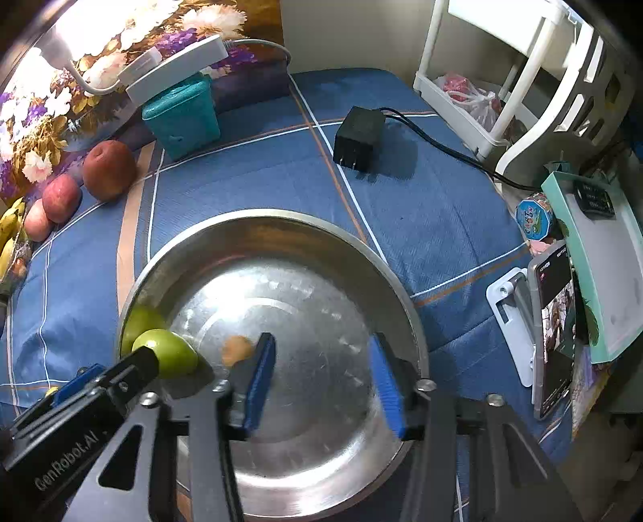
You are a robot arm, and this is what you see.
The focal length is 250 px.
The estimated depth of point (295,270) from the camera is 19.3 centimetres.
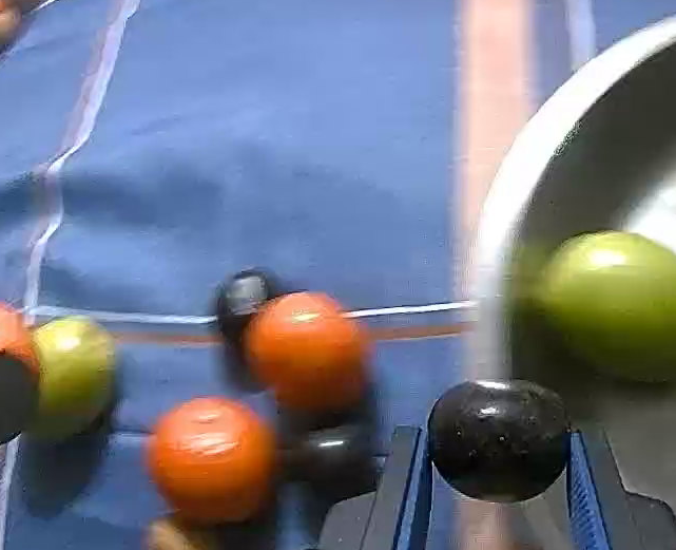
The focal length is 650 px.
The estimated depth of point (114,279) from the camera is 25.6 centimetres.
